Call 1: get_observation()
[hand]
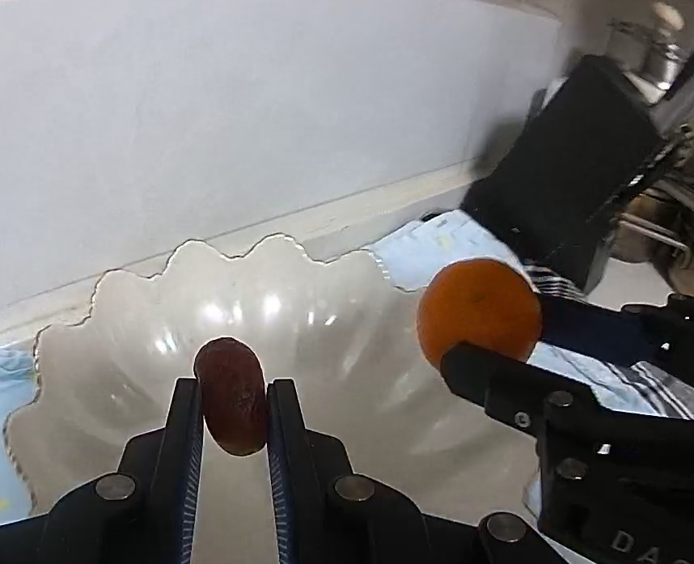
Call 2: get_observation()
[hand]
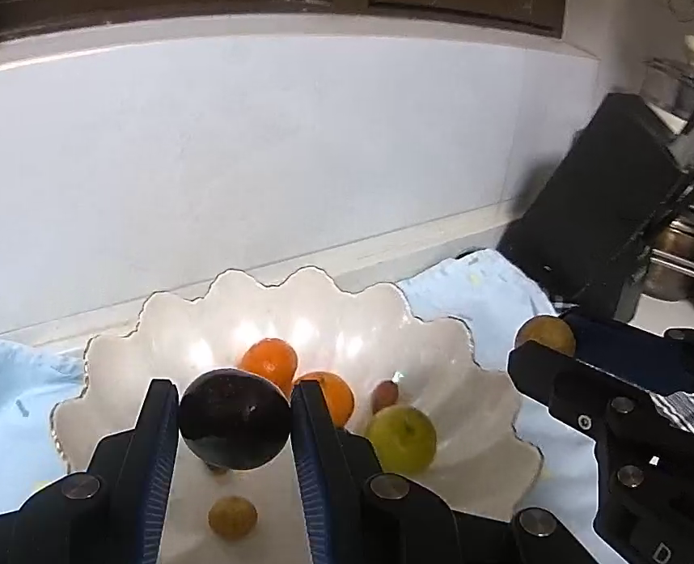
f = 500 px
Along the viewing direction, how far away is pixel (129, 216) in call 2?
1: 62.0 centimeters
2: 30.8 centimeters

2

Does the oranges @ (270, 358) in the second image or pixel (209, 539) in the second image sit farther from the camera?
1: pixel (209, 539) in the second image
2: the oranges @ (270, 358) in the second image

2

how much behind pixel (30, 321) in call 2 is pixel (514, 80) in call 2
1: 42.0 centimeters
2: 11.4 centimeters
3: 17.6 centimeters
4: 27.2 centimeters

3

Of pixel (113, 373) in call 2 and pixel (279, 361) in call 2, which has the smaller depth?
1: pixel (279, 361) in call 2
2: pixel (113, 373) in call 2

2

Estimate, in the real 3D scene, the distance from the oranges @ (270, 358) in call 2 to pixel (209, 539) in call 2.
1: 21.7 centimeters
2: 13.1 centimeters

2

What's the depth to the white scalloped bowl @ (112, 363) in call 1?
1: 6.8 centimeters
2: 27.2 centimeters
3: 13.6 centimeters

2

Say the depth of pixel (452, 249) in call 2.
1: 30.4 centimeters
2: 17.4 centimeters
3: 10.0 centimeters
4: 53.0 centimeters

4

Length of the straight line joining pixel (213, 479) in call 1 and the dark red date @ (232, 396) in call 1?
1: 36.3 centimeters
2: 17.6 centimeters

2

